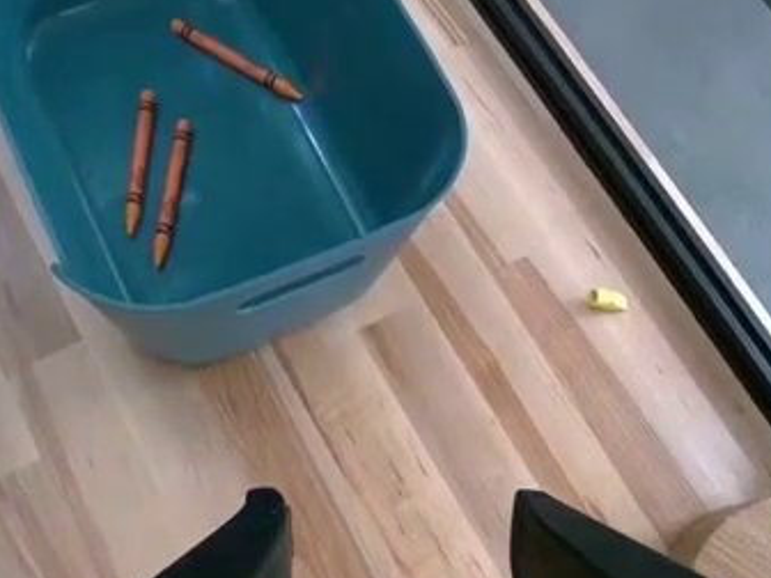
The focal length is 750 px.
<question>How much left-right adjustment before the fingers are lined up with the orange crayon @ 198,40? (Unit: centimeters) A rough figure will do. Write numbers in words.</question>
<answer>Left by ten centimetres</answer>
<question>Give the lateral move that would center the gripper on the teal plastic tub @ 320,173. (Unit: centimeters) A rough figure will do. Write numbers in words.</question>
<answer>Left by two centimetres</answer>
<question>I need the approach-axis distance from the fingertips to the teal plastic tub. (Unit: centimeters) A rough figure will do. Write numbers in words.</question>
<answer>Thirty-six centimetres</answer>
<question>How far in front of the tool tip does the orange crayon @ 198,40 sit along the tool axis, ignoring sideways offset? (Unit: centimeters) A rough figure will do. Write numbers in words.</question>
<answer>Forty centimetres</answer>
